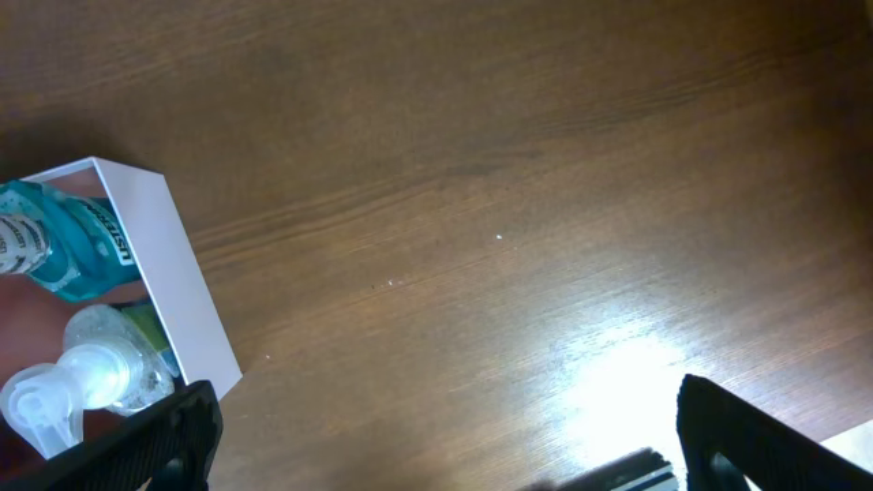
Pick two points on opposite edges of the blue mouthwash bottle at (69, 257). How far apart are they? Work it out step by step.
Actual size ≈ 6.6 cm
Edges: (69, 195), (69, 300)
Size in the image = 300 − 195 = 105 px
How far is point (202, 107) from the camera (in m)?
0.383
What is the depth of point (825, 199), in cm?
45.0
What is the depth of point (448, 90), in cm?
40.5
